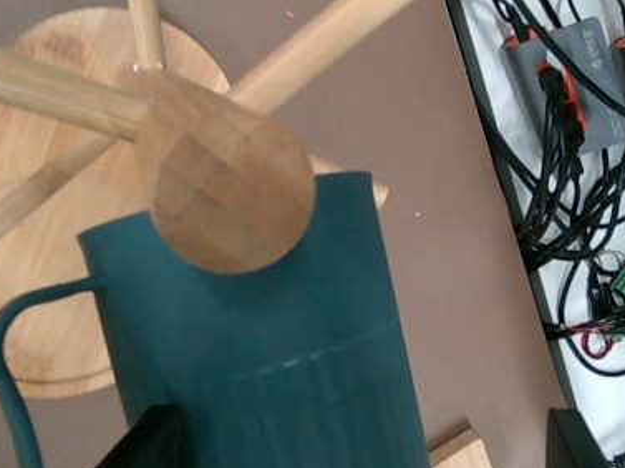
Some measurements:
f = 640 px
Operator: Scanning upward from the bottom edge of the image, which of the peg at pixel (229, 181) or the cup at pixel (276, 415) do you hit last?
A) the cup
B) the peg
Robot: B
Operator: If the only one of the peg at pixel (229, 181) and the cup at pixel (276, 415) left unmoved is the one nearest the lens, is the peg at pixel (229, 181) left unmoved?
A) no
B) yes
Robot: B
Operator: If the arm drove the camera straight at either of the cup at pixel (276, 415) or the peg at pixel (229, 181) at the same speed, which would leave less time to stop before impact?
A) the cup
B) the peg
Robot: B
